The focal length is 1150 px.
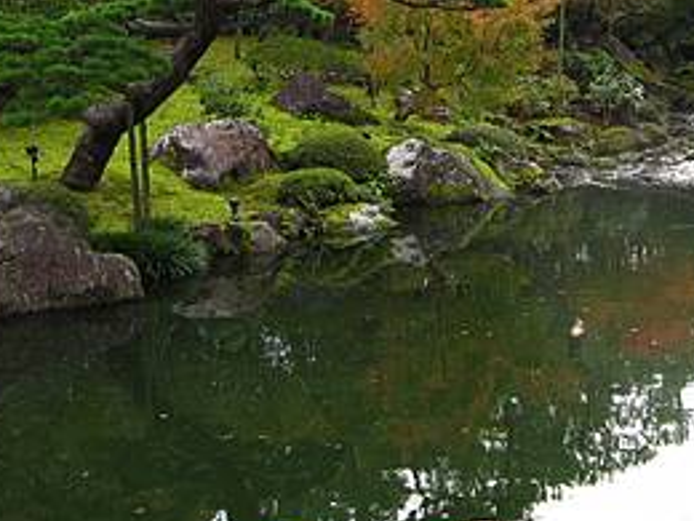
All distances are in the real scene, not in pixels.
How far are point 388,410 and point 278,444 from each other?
1.00 m

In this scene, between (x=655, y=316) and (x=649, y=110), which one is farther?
(x=649, y=110)

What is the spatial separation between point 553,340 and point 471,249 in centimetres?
454

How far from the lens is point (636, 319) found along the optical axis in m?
11.5

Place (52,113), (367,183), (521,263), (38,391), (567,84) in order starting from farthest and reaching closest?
(567,84) → (367,183) → (521,263) → (52,113) → (38,391)

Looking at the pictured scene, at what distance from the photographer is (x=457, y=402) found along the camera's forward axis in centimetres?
931

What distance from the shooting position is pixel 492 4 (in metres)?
12.6

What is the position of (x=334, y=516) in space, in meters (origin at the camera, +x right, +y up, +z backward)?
(-0.05, -1.54, -7.25)

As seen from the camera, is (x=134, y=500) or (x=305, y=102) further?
(x=305, y=102)

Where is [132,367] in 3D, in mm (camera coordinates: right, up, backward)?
(-1845, -907, -10561)

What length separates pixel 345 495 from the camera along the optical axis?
7.56 meters

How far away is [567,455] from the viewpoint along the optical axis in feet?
26.5

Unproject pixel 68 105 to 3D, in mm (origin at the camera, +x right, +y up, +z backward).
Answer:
(-2761, 1565, -11846)

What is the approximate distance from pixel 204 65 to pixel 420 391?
13712 mm

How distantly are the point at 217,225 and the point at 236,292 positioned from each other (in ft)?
5.55

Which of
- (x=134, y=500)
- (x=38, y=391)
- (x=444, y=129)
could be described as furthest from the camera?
(x=444, y=129)

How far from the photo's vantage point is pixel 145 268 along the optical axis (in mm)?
13219

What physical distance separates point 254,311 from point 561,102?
45.5 feet

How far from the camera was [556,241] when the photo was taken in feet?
51.4

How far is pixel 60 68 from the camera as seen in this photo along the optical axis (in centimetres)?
1181

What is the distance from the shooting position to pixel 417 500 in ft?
24.3

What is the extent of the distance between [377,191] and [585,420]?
8.83m

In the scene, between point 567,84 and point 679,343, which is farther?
point 567,84
